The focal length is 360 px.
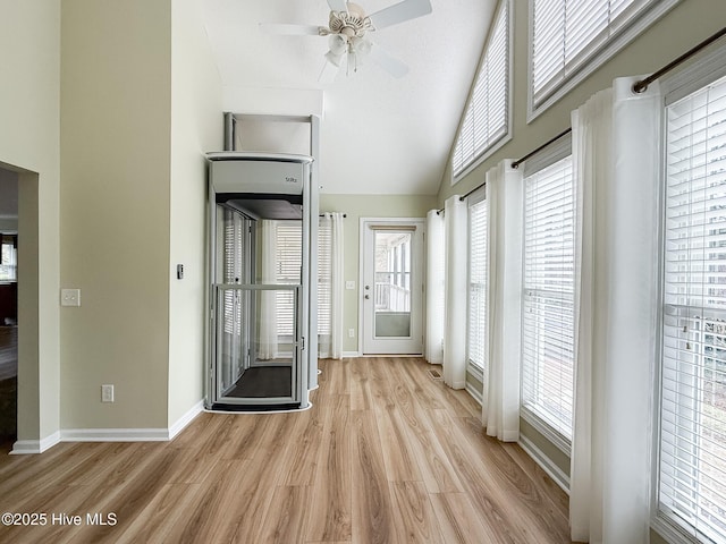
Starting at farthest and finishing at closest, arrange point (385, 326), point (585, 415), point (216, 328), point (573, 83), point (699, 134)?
point (385, 326)
point (216, 328)
point (573, 83)
point (585, 415)
point (699, 134)

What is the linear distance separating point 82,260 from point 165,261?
577 mm

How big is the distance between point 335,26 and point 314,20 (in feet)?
3.34

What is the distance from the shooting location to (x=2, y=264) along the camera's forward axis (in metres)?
6.73

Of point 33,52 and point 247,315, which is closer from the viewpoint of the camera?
point 33,52

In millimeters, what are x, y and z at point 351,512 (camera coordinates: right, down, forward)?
(-60, 1222, 1844)

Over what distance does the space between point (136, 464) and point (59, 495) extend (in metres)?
0.40

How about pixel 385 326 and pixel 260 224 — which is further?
pixel 385 326

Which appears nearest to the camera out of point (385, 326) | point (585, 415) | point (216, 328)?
point (585, 415)

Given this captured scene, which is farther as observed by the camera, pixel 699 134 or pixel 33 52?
pixel 33 52

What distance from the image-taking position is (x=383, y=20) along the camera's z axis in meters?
2.37

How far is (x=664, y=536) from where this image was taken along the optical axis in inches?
55.6

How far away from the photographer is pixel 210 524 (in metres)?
1.77

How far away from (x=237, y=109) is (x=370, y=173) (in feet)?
6.07

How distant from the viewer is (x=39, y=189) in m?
2.45

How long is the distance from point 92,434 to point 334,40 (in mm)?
3291

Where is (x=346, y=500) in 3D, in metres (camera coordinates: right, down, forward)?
(-0.09, 1.22, 1.95)

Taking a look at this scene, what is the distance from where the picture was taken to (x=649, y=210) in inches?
57.0

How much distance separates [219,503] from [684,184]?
2.58 meters

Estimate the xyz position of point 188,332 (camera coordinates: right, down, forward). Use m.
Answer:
(-1.41, 0.49, 2.96)

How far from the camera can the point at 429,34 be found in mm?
3307

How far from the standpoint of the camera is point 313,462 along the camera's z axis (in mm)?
2336

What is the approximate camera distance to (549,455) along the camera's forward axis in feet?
7.34
